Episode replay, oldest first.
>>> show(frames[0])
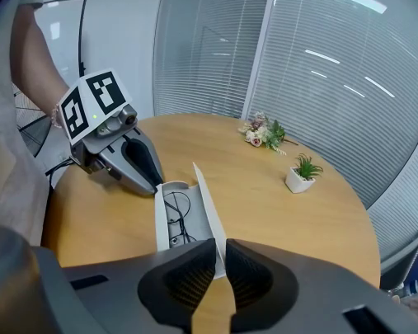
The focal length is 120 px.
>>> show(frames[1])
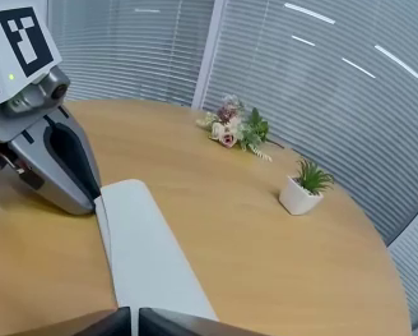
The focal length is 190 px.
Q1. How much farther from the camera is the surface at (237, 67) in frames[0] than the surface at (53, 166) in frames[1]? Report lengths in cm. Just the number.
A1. 57.5

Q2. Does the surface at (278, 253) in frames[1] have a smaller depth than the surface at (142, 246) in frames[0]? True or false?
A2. false

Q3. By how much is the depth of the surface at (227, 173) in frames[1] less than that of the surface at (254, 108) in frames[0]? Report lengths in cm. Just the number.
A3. 38.1

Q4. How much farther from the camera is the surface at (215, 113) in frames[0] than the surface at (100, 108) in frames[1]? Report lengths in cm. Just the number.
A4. 47.4

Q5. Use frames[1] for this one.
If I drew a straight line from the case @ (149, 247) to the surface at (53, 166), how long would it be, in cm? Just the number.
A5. 12.1

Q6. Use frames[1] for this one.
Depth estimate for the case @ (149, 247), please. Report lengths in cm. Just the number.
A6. 16.3

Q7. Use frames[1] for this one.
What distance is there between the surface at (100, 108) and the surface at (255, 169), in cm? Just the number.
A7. 45.0

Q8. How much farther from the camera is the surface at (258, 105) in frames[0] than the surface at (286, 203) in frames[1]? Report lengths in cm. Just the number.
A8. 39.5

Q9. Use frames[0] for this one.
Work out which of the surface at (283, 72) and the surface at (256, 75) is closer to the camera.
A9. surface at (283, 72)

